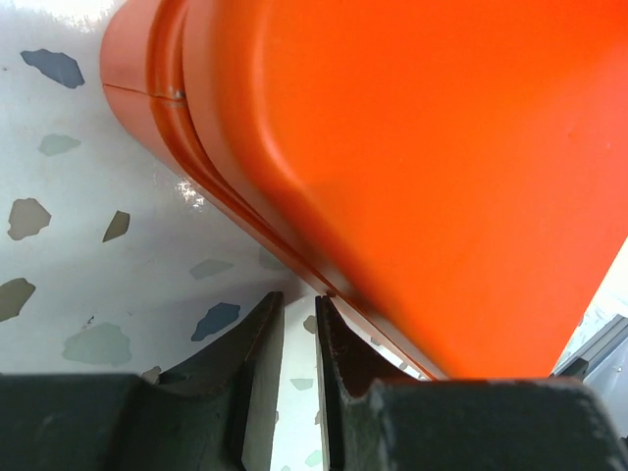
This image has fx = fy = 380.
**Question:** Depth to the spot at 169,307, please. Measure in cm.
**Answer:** That's 12.6 cm.

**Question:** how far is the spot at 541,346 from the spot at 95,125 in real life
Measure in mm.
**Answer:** Roughly 160 mm.

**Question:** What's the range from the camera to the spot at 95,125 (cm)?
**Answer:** 9.7 cm or so.

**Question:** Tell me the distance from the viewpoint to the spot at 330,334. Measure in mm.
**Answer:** Looks like 99 mm.

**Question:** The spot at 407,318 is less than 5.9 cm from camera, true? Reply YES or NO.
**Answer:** NO.

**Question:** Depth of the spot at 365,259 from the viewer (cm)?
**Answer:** That's 7.6 cm.

